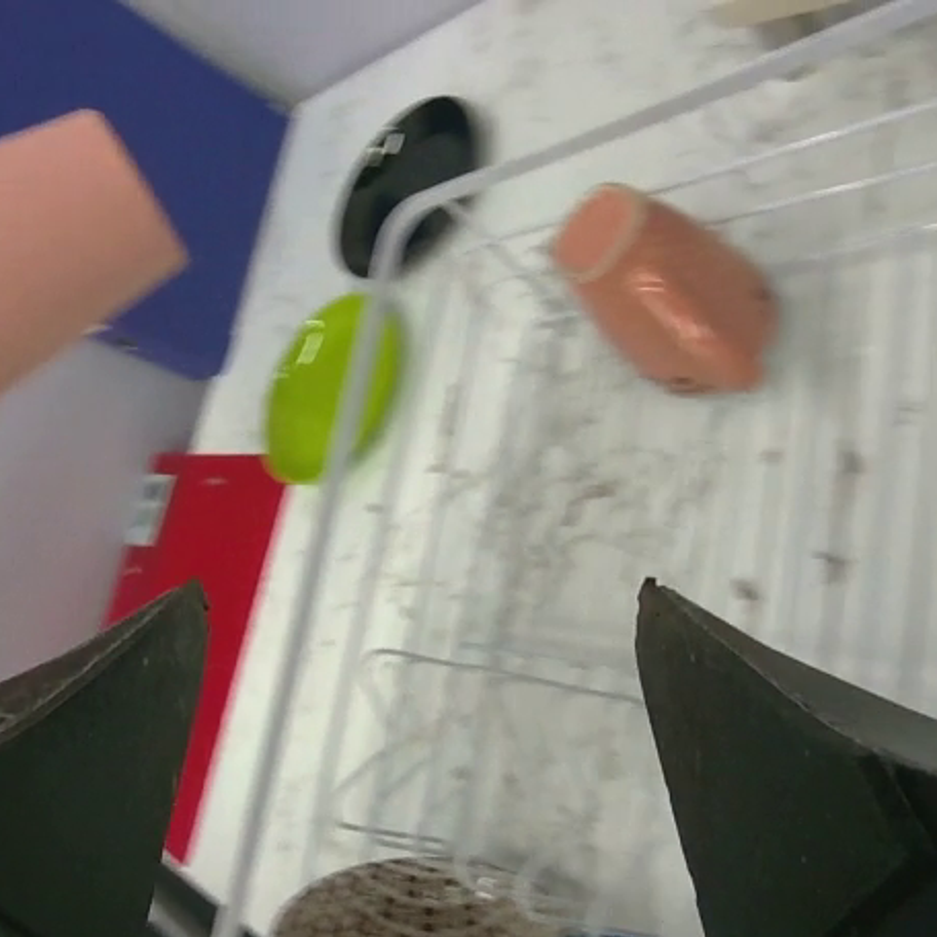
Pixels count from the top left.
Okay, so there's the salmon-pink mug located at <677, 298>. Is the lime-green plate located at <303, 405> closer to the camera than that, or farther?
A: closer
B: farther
B: farther

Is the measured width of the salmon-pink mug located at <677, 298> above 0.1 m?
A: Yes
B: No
B: No

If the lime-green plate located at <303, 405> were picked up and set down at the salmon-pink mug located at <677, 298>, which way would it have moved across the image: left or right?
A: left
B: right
B: right

